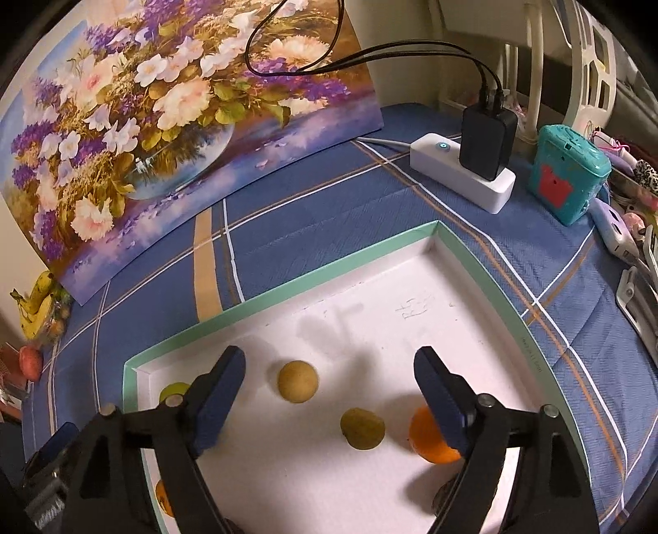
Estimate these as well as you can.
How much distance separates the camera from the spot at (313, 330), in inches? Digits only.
7.0
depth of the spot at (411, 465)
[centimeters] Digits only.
11.4
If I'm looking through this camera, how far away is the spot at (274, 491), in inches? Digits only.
4.7
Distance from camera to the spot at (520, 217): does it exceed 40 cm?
no
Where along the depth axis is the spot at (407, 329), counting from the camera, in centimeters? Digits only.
16.1
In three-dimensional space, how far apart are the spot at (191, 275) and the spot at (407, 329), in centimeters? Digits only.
21.0
